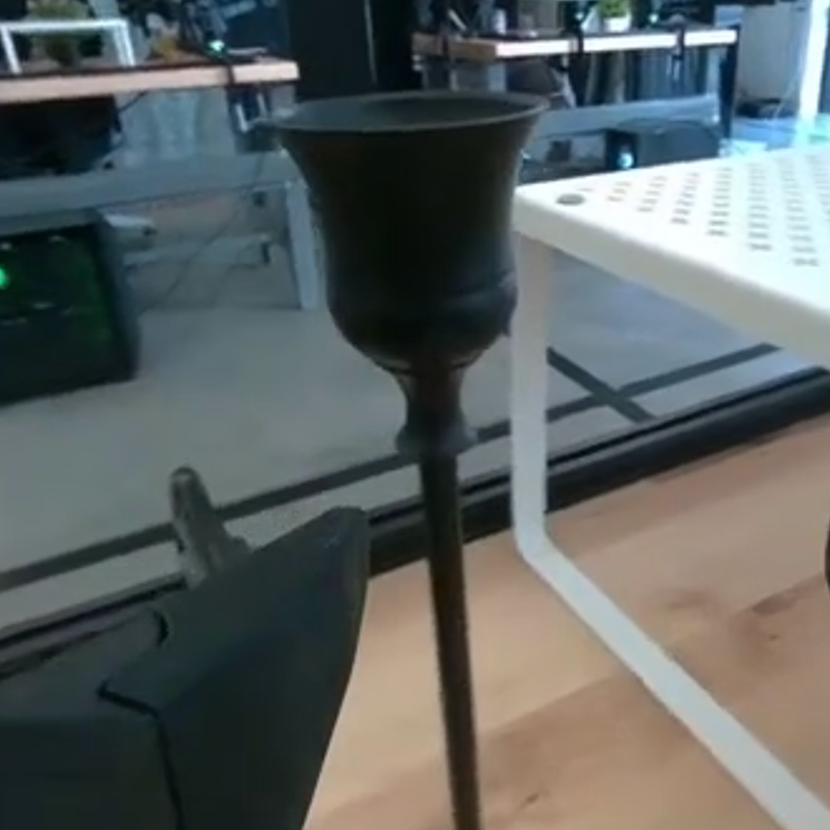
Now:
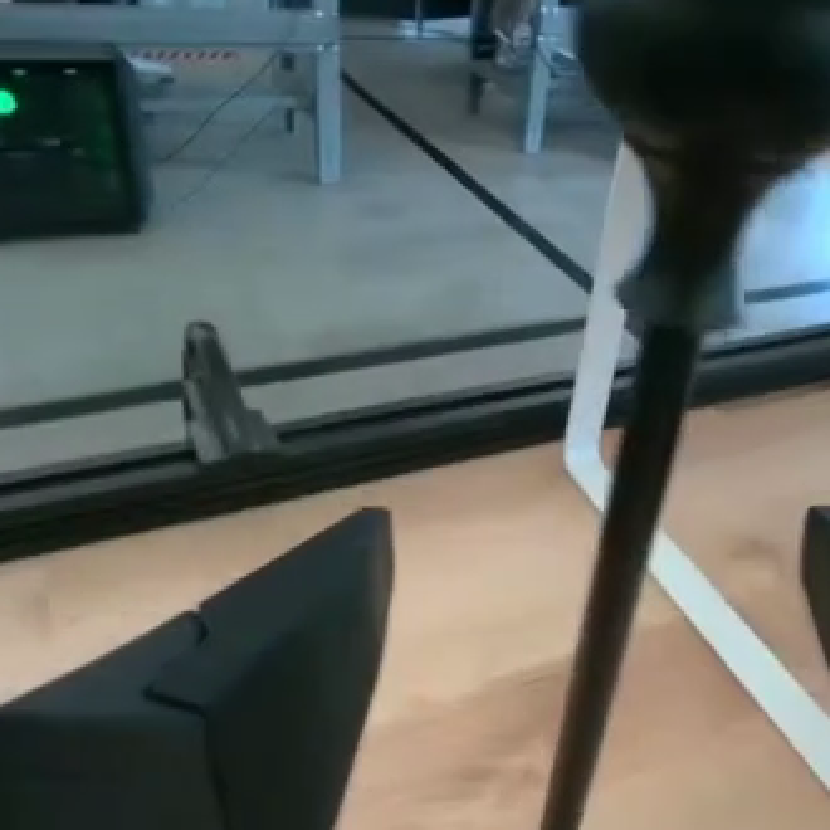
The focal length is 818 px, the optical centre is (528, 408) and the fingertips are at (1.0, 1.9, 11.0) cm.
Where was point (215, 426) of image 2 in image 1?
[202, 558]
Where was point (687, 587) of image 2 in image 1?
[627, 641]
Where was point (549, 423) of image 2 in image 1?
[498, 514]
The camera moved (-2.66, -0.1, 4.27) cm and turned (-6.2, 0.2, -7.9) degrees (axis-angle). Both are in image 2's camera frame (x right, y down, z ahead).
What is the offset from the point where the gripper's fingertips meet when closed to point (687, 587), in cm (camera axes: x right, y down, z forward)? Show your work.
Match in image 1: (627, 641)
Lens distortion: small
Corrected for the turn = (627, 641) rotated by (6.2, -0.2, 7.9) degrees = (596, 559)
Disparity in x = 596 - 687 = -91 px
Pixels from centre = 596 - 528 = 68 px
Depth = (focal length · move right - pixels from centre · move ahead) / disparity = (818 · (-2.66) - 68 · 4.27) / (-91) = (-2175.88 - 290.36) / (-91) = -2466.24 / (-91) = 27.1 cm
Right of the camera = (x - centre x) · depth / focal length = (687 - 528) · 27.1 / 818 = 5.3 cm
Down from the camera = (y - centre y) · depth / focal length = (587 - 408) · 27.1 / 818 = 5.9 cm
From the fingertips = (right, down, depth) - fingertips = (5.3, 5.9, 27.1) - (1.0, 1.9, 11.0) = (4.3, 4.0, 16.1) cm
Between the fingers? no
